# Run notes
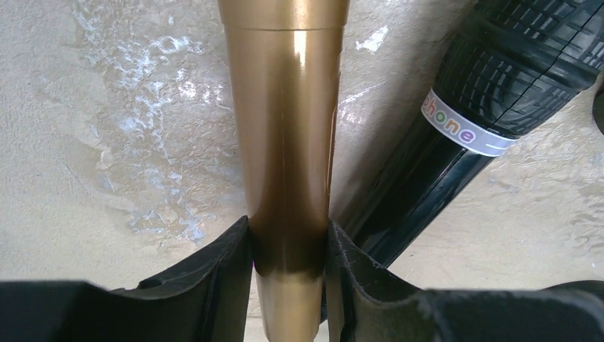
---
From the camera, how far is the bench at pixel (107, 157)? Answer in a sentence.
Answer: The bench at pixel (107, 157) is at a depth of 5.6 in.
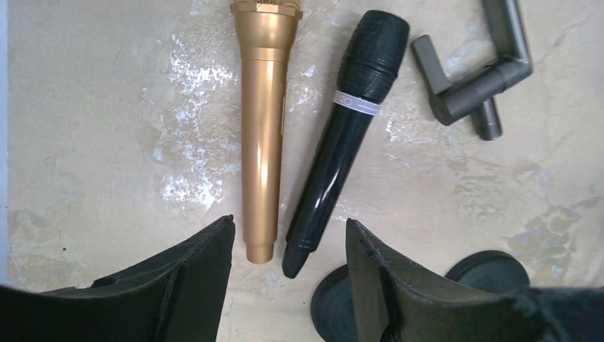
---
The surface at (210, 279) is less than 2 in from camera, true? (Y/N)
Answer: N
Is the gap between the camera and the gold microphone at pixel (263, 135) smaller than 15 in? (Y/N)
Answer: Y
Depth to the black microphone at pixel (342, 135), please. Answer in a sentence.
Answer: The range from the camera to the black microphone at pixel (342, 135) is 9.5 in.
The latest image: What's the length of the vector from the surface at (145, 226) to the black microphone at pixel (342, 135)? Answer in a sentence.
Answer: The surface at (145, 226) and the black microphone at pixel (342, 135) are 7.5 in apart.
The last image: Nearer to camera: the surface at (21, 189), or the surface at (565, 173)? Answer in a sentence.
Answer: From the camera's viewpoint, the closer of the surface at (21, 189) and the surface at (565, 173) is the surface at (21, 189).
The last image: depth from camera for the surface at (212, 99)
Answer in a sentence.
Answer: Relative to the camera, the surface at (212, 99) sits at a depth of 9.8 in.
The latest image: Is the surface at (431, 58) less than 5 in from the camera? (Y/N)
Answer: N
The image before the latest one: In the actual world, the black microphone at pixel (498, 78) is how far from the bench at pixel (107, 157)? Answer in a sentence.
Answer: The estimated distance from the bench at pixel (107, 157) to the black microphone at pixel (498, 78) is 6.4 in.
